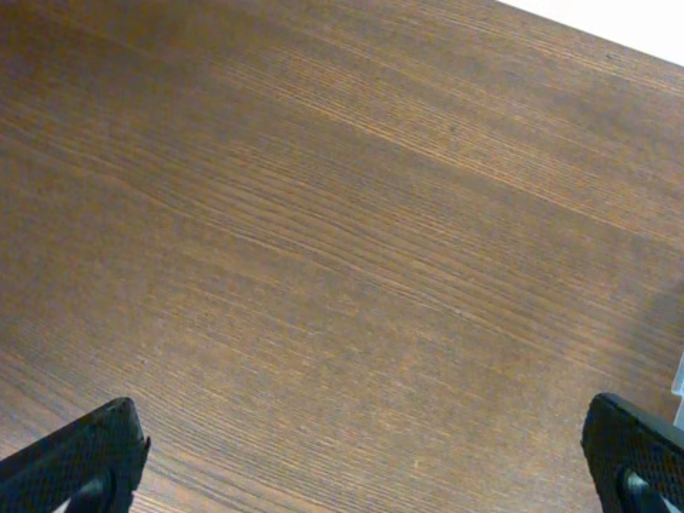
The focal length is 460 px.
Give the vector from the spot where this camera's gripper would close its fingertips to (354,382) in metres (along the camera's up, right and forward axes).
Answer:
(-0.048, 0.003, 0.205)

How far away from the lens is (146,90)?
1.141 ft

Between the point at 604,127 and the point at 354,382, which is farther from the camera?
the point at 604,127

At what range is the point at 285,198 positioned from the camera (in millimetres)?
327

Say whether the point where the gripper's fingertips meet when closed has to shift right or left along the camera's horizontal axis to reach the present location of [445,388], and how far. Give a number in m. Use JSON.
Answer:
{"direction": "right", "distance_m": 0.063}

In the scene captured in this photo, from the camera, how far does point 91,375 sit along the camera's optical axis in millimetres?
307

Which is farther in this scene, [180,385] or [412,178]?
[412,178]

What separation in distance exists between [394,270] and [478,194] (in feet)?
0.267

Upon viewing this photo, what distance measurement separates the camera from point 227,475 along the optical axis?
292 mm

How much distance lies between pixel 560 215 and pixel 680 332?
0.369 ft

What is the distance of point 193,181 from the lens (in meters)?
0.332

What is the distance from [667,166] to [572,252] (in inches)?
4.02

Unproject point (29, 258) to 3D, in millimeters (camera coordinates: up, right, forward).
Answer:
(-1, -211, 324)

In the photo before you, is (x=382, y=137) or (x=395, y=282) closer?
(x=395, y=282)

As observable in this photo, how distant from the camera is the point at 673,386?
292 millimetres

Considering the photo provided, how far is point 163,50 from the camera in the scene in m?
0.354

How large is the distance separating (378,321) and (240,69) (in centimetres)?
21.2

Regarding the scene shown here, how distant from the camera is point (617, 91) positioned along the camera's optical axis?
33.6 cm

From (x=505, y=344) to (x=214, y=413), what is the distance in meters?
0.194

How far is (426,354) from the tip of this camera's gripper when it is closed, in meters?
0.216

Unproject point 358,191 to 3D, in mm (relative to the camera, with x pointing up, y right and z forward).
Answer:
(46, 12, 326)

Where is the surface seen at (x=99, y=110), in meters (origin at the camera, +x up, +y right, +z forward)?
(0.106, -0.176, 0.346)

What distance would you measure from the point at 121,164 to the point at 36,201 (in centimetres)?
6.3

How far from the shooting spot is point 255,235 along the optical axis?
322 mm

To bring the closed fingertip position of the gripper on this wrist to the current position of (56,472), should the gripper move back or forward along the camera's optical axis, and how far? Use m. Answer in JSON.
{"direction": "back", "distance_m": 0.023}
